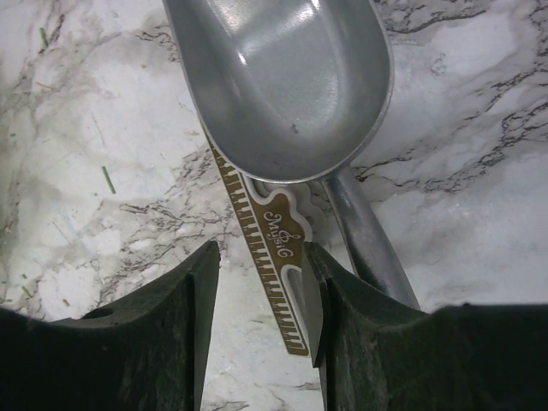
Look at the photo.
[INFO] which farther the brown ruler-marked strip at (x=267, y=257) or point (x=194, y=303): the brown ruler-marked strip at (x=267, y=257)
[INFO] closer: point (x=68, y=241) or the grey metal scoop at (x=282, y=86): the grey metal scoop at (x=282, y=86)
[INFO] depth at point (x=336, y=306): 3.1 inches
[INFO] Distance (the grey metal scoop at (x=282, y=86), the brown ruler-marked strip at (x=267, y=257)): 3.6 inches
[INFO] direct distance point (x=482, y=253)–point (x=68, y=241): 10.2 inches
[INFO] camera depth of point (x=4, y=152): 9.3 inches
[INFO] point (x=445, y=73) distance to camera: 5.9 inches
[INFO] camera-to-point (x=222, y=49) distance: 6.7 inches
